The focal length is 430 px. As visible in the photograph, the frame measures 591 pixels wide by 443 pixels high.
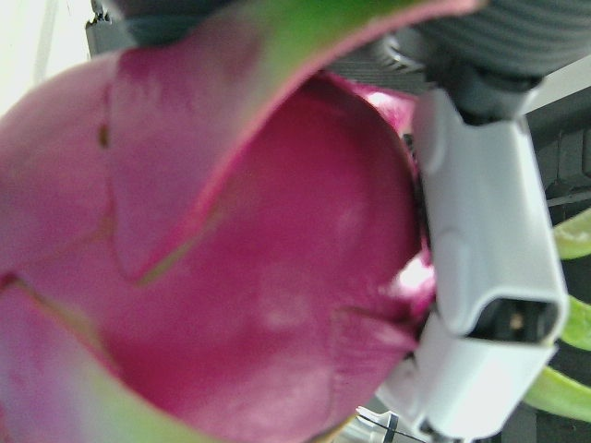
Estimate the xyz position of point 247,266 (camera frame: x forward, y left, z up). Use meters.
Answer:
(0.094, 0.011, -0.010)

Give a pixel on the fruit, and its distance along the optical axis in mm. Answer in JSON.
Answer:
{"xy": [231, 276], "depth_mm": 93}

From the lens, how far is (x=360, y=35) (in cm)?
8.2

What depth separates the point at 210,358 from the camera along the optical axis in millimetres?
91

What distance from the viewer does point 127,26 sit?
9.5 cm

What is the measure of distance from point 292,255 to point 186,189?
0.03m

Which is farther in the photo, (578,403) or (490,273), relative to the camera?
(578,403)

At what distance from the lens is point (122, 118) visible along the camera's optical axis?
98mm

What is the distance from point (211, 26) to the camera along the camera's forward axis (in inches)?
3.57

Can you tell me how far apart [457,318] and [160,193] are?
0.07 metres

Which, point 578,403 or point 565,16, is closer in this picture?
point 565,16

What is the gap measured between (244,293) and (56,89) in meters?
0.07

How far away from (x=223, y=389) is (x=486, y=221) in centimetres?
6.7

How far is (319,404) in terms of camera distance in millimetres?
103

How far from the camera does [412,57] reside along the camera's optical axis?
9.4 centimetres

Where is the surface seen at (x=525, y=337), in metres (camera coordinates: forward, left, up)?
(0.093, -0.050, -0.026)

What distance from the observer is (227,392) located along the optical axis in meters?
0.09
